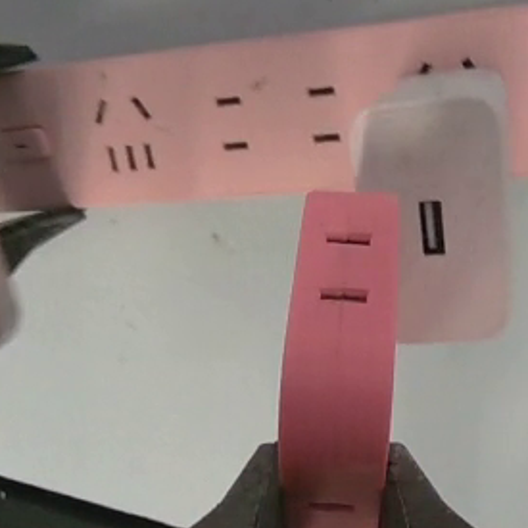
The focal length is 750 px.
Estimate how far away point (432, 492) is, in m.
0.11
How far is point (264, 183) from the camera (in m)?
0.23
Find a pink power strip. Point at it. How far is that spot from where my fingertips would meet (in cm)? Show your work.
Where the fingertips would meet: at (334, 451), depth ≈ 14.9 cm
Pink power strip: at (237, 120), depth ≈ 21.9 cm
Forward = object depth - fingertip depth = 21.9 - 14.9 = 7.0 cm
Right of the fingertips ≈ -2.9 cm
Down from the fingertips ≈ -8.9 cm
Distance = √(forward² + right² + down²) = √(7.0² + (-2.9)² + (-8.9)²) = 11.7 cm
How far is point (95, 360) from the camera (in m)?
0.30
